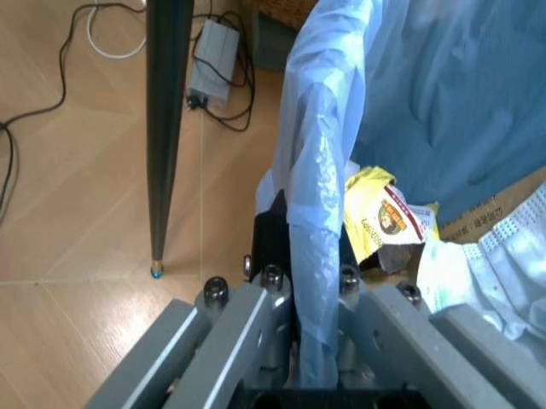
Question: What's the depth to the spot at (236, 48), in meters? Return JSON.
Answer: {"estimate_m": 0.990}

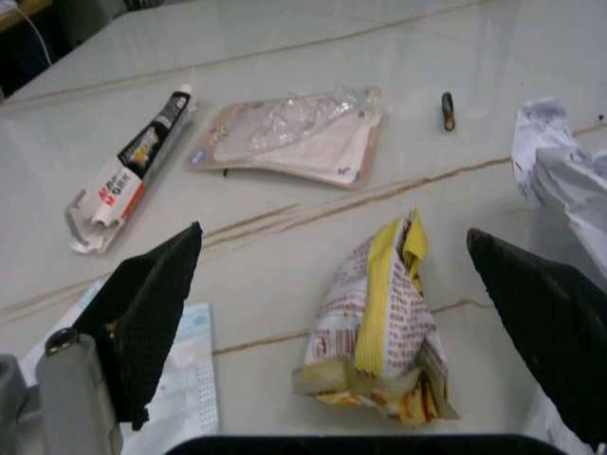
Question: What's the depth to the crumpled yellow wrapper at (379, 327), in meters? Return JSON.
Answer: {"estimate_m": 0.136}

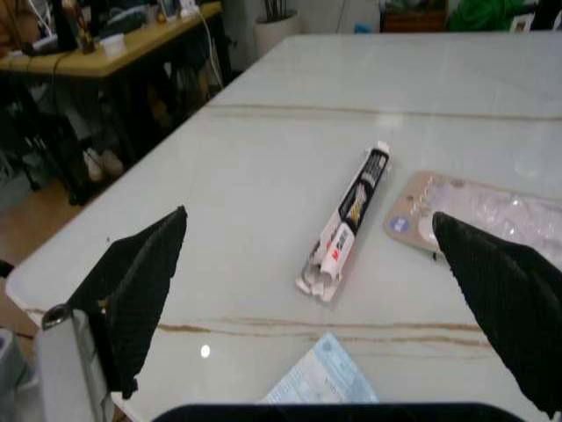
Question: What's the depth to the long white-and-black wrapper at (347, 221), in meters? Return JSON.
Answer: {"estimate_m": 0.284}

